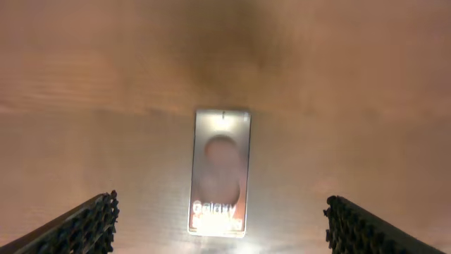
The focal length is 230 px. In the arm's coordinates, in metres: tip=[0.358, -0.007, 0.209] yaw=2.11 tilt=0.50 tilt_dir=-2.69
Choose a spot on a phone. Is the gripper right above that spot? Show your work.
Phone: pixel (220, 166)
Spot straight below the gripper: (219, 159)
Offset right in the image ≈ 0.002 m
Offset up in the image ≈ -0.010 m
Image right, in the arm's axes = (cos(yaw), sin(yaw)) = (cos(2.11), sin(2.11)) = (-0.513, 0.858)
Image up, in the arm's axes = (-sin(yaw), cos(yaw)) = (-0.858, -0.513)
Move = offset right × image right + offset up × image up = 0.002 × (-0.513, 0.858) + (-0.010) × (-0.858, -0.513) = (0.008, 0.007) m
Target = tip + move = (0.358, -0.007) + (0.008, 0.007) = (0.366, 0.000) m
Distance to move = √(0.008² + 0.007²) = 0.011 m
Lined up (within 0.02 m)? 0.011 < 0.02, so yes
